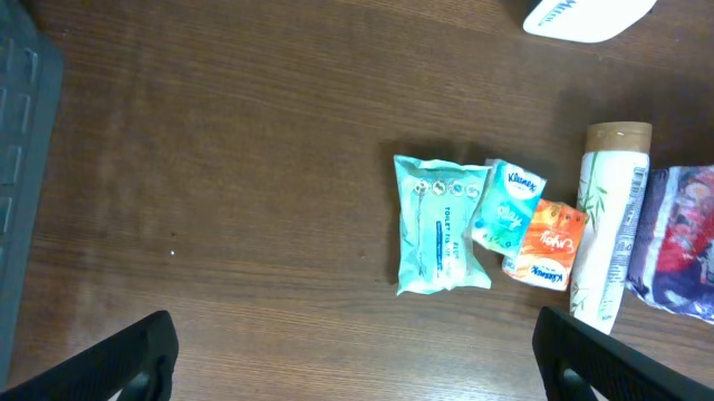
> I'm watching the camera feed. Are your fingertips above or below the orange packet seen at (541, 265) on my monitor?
Below
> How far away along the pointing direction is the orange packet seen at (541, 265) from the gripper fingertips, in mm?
196 millimeters
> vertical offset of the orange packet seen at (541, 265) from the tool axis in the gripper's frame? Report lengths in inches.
4.8 inches down
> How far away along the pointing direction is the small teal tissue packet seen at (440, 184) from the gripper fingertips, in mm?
210 millimeters
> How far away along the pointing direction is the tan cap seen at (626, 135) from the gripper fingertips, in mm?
230 millimeters
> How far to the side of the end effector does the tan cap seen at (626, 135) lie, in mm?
229 millimeters to the right
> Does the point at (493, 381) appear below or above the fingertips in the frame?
Below
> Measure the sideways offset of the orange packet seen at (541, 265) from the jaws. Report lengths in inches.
6.5 inches to the right
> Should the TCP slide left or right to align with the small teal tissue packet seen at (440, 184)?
Right
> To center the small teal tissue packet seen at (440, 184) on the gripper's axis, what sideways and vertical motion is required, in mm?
69 millimeters to the right / 49 millimeters down
